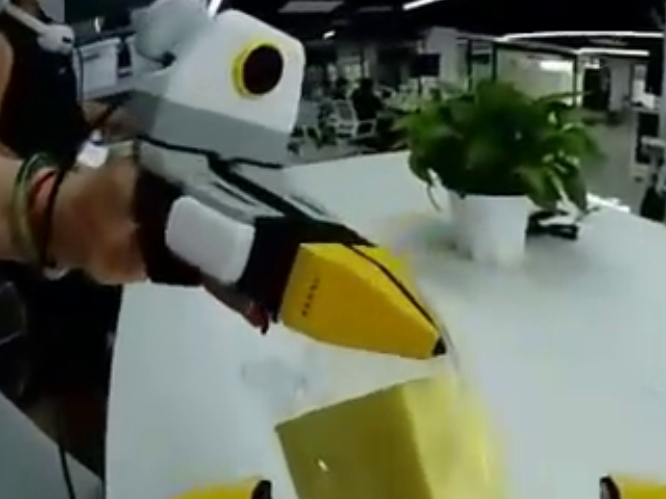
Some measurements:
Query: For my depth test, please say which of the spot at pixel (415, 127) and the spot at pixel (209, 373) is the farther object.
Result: I'd go with the spot at pixel (415, 127).
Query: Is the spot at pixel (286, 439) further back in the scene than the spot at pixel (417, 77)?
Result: No
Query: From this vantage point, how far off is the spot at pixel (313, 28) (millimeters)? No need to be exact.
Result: Somewhere near 5653 mm.
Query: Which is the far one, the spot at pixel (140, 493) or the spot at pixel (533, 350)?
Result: My answer is the spot at pixel (533, 350).
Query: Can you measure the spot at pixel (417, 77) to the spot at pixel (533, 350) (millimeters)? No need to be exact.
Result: Approximately 5728 mm.
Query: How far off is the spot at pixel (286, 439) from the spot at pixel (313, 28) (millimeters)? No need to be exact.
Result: Close to 6346 mm.
